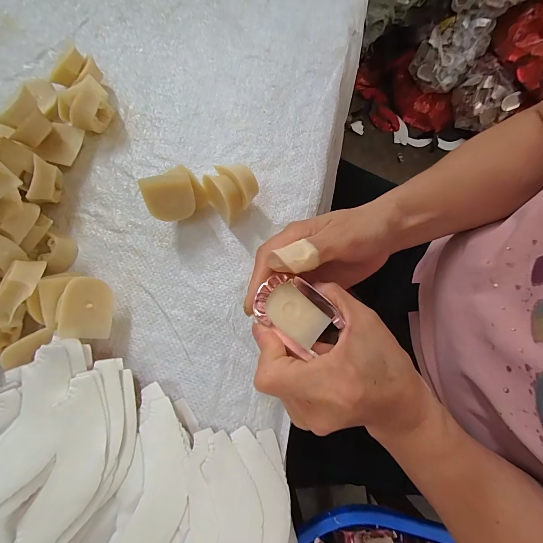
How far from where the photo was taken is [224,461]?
0.729ft

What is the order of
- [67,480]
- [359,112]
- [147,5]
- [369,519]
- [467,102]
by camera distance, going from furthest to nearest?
[359,112] → [467,102] → [147,5] → [369,519] → [67,480]

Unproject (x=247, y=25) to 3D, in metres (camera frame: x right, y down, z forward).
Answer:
(-0.027, -0.277, 0.334)

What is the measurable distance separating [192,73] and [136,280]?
231 millimetres

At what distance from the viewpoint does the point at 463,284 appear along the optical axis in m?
0.253

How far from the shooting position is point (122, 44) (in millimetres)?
333

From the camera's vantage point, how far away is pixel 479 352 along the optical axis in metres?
0.226

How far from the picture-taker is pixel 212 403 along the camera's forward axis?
242 mm

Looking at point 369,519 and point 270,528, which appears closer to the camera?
point 270,528

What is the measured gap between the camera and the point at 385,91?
1.121m

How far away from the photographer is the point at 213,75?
320 millimetres

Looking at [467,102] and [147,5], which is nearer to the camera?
[147,5]

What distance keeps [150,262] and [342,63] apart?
29.1 centimetres

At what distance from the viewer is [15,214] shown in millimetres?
238

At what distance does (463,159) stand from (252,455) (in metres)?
0.295

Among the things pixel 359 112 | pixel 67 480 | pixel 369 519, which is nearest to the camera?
pixel 67 480

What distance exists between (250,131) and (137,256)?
16.7 cm

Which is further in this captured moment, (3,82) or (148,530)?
(3,82)

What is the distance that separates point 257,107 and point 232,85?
39 mm

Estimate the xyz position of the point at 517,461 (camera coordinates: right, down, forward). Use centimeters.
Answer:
(18.7, 14.4, 22.5)

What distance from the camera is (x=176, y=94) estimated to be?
12.42 inches

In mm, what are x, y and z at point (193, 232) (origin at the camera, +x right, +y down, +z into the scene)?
(-74, -37, 281)

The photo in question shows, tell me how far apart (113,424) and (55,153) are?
253 millimetres
